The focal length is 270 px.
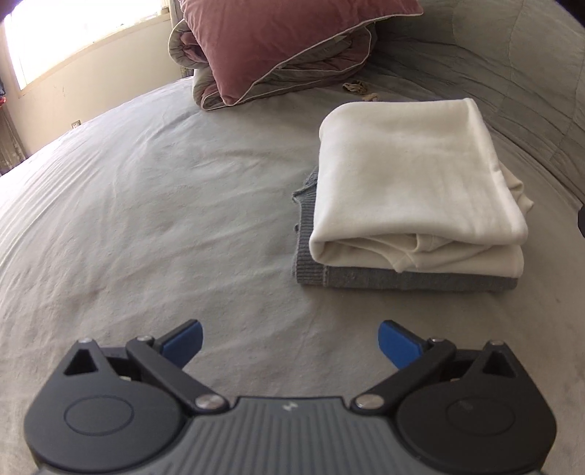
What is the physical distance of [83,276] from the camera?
0.825 ft

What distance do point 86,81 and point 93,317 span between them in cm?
227.1

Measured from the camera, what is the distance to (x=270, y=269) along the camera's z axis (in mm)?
230

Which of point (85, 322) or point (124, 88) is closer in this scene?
point (85, 322)

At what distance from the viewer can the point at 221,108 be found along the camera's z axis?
0.550 meters

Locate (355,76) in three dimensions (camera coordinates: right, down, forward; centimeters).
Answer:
(16.6, -46.1, 57.1)

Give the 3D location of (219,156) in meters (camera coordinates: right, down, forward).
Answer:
(-0.105, -0.148, 0.376)

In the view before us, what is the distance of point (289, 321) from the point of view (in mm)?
200

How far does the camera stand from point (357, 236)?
17.1 cm

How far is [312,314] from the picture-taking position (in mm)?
202

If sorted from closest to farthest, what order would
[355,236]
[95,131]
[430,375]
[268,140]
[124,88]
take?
[430,375]
[355,236]
[268,140]
[95,131]
[124,88]

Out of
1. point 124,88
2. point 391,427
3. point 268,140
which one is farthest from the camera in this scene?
point 124,88

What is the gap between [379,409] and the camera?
5.7 centimetres

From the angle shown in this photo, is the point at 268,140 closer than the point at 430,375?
No

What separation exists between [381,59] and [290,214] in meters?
0.614

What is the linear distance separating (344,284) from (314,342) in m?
0.050

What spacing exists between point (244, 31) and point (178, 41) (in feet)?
0.875

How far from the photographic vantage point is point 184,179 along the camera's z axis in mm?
345

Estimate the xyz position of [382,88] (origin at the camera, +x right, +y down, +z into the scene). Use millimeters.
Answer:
(209, -381, 509)

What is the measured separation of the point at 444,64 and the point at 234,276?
588 millimetres

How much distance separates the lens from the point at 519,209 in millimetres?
151

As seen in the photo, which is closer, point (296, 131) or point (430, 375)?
point (430, 375)

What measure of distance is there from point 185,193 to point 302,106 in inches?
12.41
